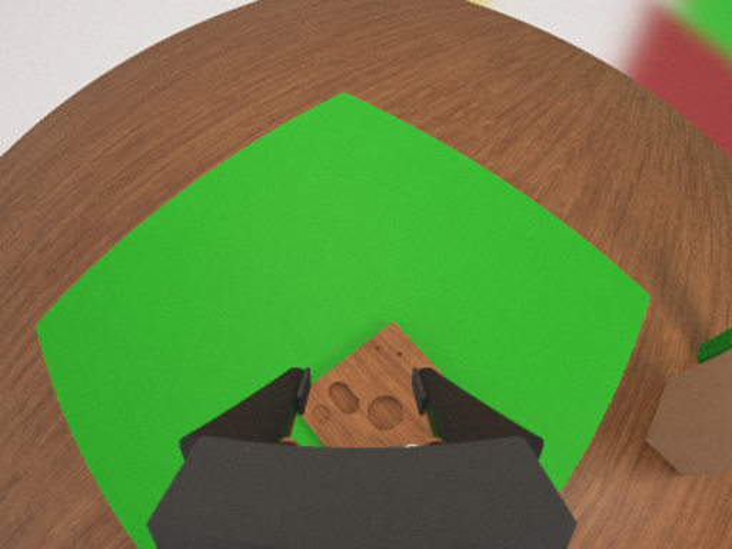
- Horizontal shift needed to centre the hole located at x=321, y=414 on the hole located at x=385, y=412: 3.2 inches
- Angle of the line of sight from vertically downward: 29 deg
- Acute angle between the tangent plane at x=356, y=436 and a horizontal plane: 0 deg
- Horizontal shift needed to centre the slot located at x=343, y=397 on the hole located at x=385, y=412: 2.2 inches
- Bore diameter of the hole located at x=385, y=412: 1.8 inches
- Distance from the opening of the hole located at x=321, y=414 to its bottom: 0.2 inches
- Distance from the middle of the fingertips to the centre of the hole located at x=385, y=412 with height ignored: 1.3 inches
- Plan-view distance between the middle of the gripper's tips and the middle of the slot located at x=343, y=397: 1.8 inches
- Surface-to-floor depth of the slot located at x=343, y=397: 0.4 inches
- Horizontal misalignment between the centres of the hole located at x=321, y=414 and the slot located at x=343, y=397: 1.4 inches
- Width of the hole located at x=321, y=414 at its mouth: 1.0 inches
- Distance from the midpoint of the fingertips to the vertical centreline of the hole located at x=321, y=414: 2.2 inches
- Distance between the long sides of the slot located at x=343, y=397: 1.1 inches
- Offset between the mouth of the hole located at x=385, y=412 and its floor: 0.4 inches
